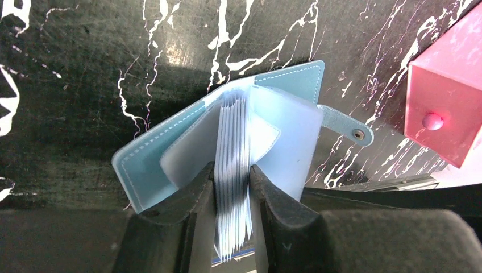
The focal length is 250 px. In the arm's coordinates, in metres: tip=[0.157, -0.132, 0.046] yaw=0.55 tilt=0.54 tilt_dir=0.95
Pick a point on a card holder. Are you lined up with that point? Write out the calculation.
Card holder: at (153, 162)
Where the gripper would land: (232, 168)
Offset right in the image ≈ -0.042 m
Offset up in the image ≈ 0.005 m
Image right, in the arm's axes = (cos(yaw), sin(yaw)) = (cos(0.55), sin(0.55)) = (0.853, 0.523)
Image up, in the arm's axes = (-sin(yaw), cos(yaw)) = (-0.523, 0.853)
Move = offset right × image right + offset up × image up = -0.042 × (0.853, 0.523) + 0.005 × (-0.523, 0.853) = (-0.038, -0.018) m
Goal = tip + move = (0.157, -0.132) + (-0.038, -0.018) = (0.119, -0.150) m
Length of the move = √((-0.038)² + (-0.018)²) = 0.042 m
Lined up (within 0.02 m)? 0.042 ≥ 0.02, so no
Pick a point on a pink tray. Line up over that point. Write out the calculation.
Pink tray: at (444, 113)
Where the gripper would land: (232, 168)
Offset right in the image ≈ 0.251 m
Offset up in the image ≈ -0.033 m, ignoring height (the point only appears above the landing spot because of the viewpoint)
Image right, in the arm's axes = (cos(yaw), sin(yaw)) = (cos(0.55), sin(0.55)) = (0.853, 0.523)
Image up, in the arm's axes = (-sin(yaw), cos(yaw)) = (-0.523, 0.853)
Move = offset right × image right + offset up × image up = 0.251 × (0.853, 0.523) + (-0.033) × (-0.523, 0.853) = (0.231, 0.103) m
Goal = tip + move = (0.157, -0.132) + (0.231, 0.103) = (0.388, -0.029) m
Length of the move = √(0.231² + 0.103²) = 0.253 m
Lined up already (within 0.02 m)? 0.253 ≥ 0.02, so no
